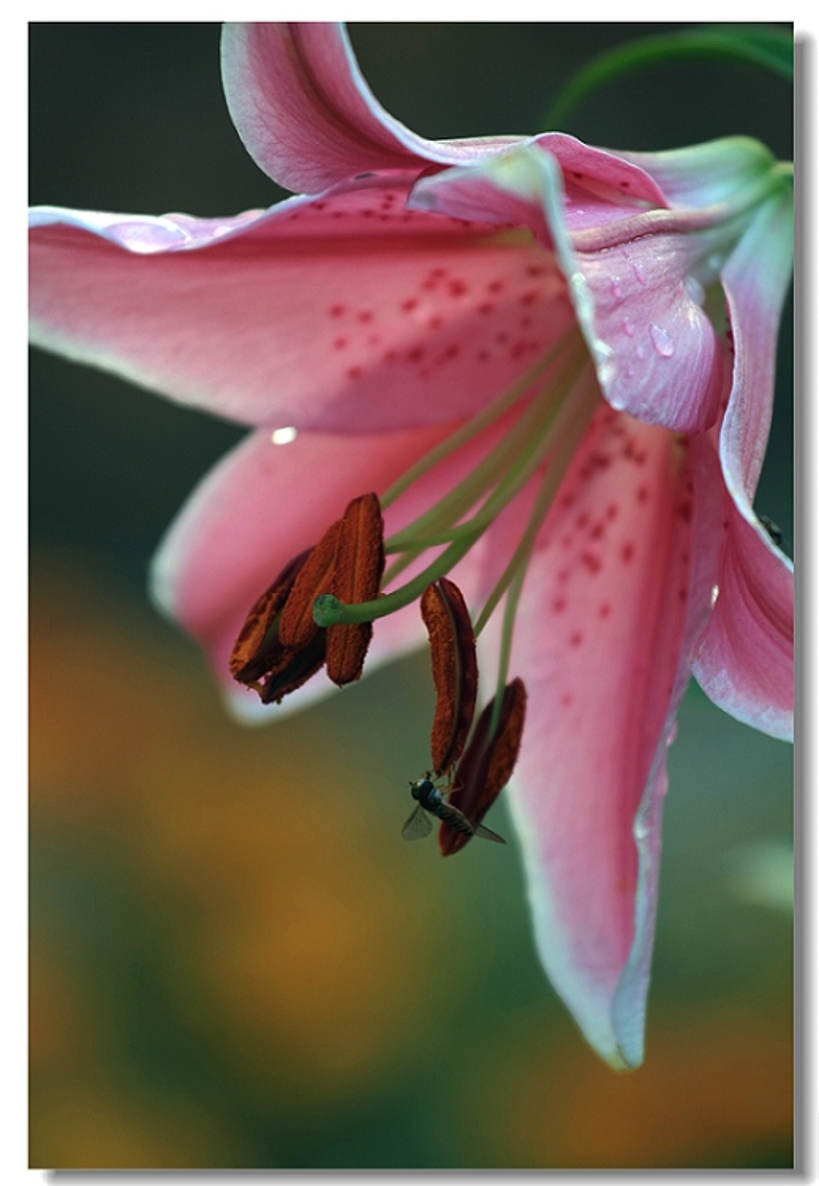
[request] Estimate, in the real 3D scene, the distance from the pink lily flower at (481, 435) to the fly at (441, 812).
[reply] roughly 5.2 cm
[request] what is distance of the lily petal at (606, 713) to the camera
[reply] roughly 26.5 cm
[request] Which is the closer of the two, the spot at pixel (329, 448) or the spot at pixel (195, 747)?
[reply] the spot at pixel (329, 448)
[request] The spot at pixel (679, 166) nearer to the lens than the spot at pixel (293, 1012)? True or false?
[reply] true
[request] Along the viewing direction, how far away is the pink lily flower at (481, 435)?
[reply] roughly 27.4 cm
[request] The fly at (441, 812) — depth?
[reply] roughly 24.9 cm
